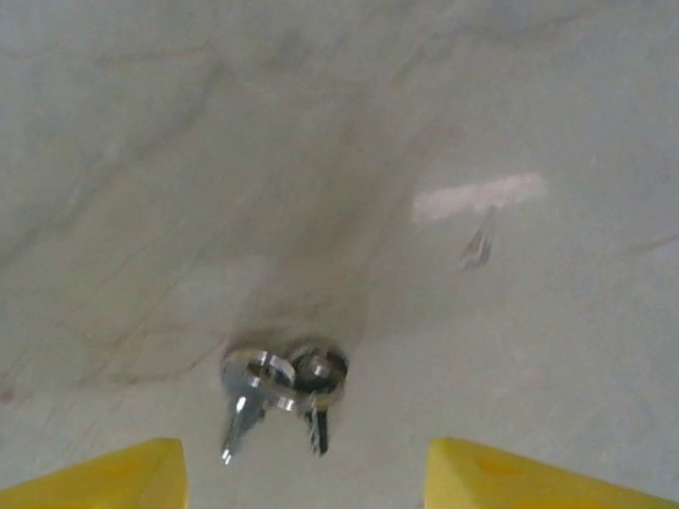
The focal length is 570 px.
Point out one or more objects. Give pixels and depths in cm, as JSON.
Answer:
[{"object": "key", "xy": [244, 407], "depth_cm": 11.1}]

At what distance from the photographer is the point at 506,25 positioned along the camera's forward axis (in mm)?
84

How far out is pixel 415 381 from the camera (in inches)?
4.62

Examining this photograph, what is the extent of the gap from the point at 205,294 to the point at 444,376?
0.173ft

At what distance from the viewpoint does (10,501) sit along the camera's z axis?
0.067 m

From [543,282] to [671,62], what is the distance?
42mm

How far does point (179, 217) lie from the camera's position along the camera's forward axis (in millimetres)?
88

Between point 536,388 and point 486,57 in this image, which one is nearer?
point 486,57

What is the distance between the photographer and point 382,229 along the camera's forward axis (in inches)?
3.83

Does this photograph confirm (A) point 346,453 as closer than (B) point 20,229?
No

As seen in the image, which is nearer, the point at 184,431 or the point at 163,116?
the point at 163,116

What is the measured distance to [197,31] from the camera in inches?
2.96

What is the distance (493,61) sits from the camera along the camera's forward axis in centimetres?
8.7

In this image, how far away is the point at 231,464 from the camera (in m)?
0.118

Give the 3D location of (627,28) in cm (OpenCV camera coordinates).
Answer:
(4.4, -3.4, 8.9)

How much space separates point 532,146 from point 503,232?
16 millimetres

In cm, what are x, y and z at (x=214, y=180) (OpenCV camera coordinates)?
(-1.9, -1.1, 8.6)

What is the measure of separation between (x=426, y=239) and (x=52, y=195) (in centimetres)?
6.1
